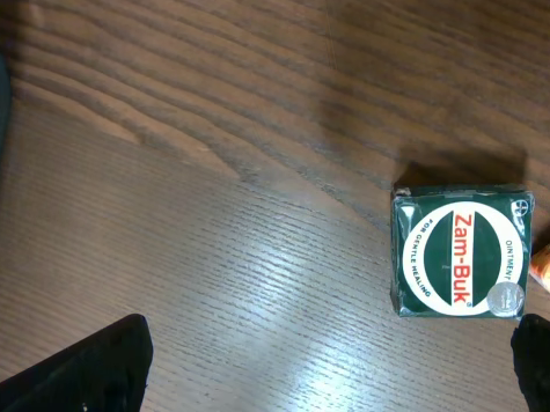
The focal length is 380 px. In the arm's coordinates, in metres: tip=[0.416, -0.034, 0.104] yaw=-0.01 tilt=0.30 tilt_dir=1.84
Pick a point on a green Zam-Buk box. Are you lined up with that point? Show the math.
Green Zam-Buk box: pixel (460, 225)
Spot straight below the gripper: (344, 232)
Error right in the image ≈ 0.054 m
Error up in the image ≈ 0.012 m
Image right, in the arm's axes = (cos(yaw), sin(yaw)) = (cos(-0.01), sin(-0.01)) = (1.000, -0.010)
Image up, in the arm's axes = (-sin(yaw), cos(yaw)) = (0.010, 1.000)
Move = error right * image right + error up * image up = 0.054 * (1.000, -0.010) + 0.012 * (0.010, 1.000) = (0.054, 0.011) m
Target = tip + move = (0.416, -0.034) + (0.054, 0.011) = (0.470, -0.023) m
Length of the move = sqrt(0.054^2 + 0.011^2) = 0.055 m
Lined up (within 0.02 m)? 0.055 >= 0.02, so no
